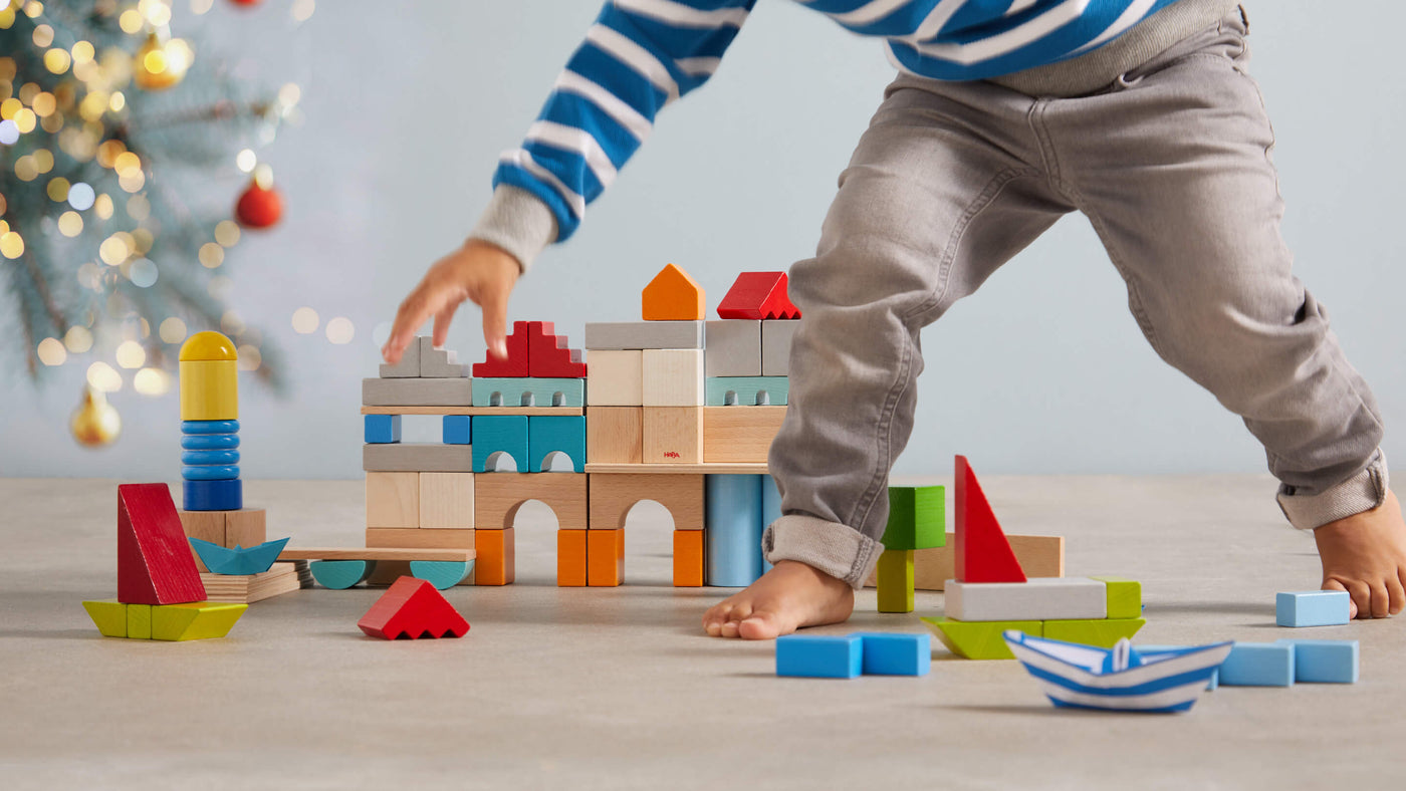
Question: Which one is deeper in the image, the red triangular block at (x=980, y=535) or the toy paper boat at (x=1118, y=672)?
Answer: red triangular block

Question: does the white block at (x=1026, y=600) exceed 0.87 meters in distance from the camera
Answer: Yes

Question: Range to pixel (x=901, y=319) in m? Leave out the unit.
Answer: 1.58

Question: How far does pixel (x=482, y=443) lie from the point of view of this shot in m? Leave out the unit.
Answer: 1.90

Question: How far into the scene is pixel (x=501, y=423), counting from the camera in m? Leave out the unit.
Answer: 1.90

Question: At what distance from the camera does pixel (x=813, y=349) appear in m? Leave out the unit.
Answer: 1.59

